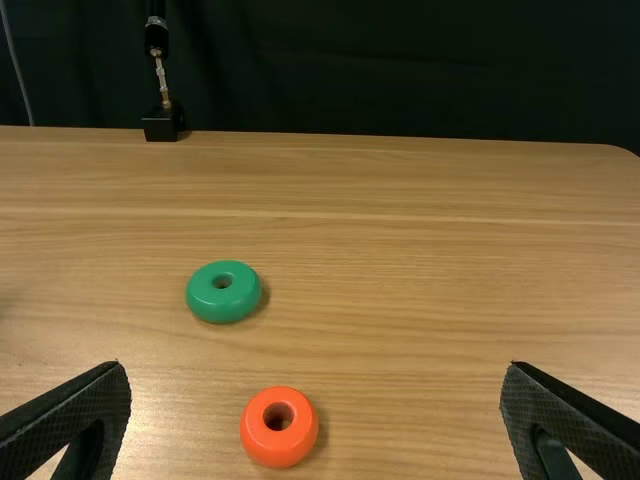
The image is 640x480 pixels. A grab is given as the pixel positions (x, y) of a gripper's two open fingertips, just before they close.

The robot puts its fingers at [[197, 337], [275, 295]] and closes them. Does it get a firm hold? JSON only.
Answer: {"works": false, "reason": "slips"}

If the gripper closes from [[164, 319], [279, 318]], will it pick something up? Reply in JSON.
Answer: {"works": false, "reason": "slips"}

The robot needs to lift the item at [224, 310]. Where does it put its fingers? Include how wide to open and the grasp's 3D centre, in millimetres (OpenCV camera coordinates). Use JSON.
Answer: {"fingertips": [[173, 307], [274, 288]], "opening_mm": 79, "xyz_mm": [-70, 45, 309]}

